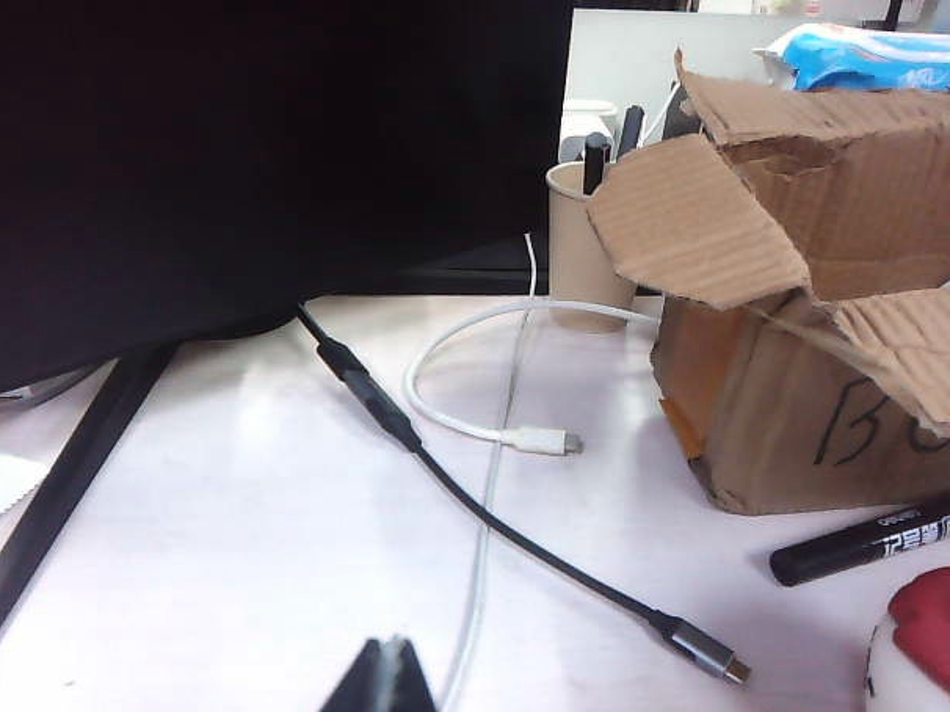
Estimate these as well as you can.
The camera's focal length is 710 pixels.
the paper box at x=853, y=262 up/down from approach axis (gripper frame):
Down: 4.1 cm
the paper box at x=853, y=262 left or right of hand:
Right
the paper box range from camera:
35.0 cm
